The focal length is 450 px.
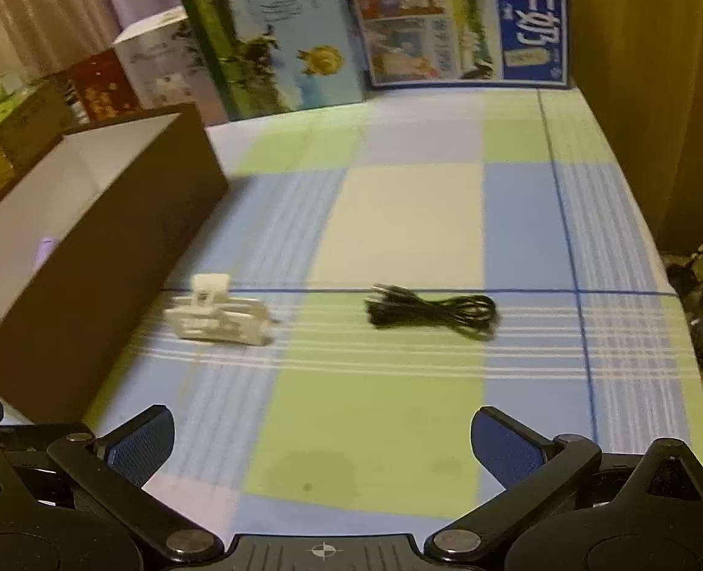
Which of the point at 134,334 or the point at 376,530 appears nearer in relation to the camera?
the point at 376,530

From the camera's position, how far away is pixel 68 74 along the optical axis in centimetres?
56.6

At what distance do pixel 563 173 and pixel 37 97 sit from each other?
1.44 m

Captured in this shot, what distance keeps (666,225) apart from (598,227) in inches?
23.36

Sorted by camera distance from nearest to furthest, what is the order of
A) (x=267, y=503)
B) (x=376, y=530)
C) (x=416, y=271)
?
(x=376, y=530) → (x=267, y=503) → (x=416, y=271)

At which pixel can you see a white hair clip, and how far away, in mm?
[220, 315], 331 mm

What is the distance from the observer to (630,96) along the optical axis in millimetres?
600

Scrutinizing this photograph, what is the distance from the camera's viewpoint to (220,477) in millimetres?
277

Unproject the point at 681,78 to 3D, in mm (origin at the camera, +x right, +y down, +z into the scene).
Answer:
(550, -344, 549)

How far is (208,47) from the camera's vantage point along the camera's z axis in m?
0.54

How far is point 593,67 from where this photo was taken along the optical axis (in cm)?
58.1

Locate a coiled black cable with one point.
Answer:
(430, 311)

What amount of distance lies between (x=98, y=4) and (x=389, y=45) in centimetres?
136.5

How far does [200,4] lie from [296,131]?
219 millimetres

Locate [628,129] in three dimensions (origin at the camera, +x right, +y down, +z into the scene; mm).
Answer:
(478, -268, 644)

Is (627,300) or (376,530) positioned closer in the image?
(376,530)

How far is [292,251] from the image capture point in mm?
415

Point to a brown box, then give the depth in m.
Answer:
(111, 257), 0.350 m

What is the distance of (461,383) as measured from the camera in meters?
0.29

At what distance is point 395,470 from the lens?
0.859 ft
